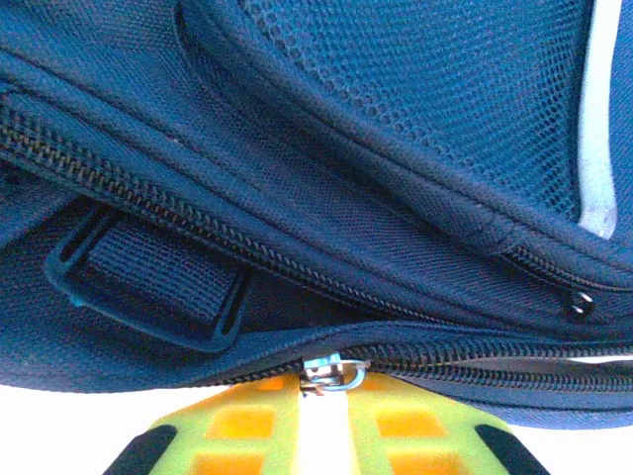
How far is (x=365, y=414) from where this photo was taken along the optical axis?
2.66 inches

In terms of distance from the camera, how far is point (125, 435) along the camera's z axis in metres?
0.155

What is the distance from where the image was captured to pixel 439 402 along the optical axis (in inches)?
2.80

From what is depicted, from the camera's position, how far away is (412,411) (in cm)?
7.1

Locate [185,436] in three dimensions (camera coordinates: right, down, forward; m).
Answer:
(-0.021, 0.031, 0.061)

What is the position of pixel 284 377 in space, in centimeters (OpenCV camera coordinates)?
(-0.7, 2.9, 8.3)

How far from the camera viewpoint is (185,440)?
6.0 cm

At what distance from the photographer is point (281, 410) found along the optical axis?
69 mm

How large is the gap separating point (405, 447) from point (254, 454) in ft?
0.075

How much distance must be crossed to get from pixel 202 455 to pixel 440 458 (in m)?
0.036

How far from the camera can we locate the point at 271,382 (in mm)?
80

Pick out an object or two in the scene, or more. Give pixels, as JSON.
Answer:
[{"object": "metal zipper slider", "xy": [331, 373]}]

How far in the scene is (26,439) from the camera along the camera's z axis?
0.150 metres

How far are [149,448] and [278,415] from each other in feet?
0.069
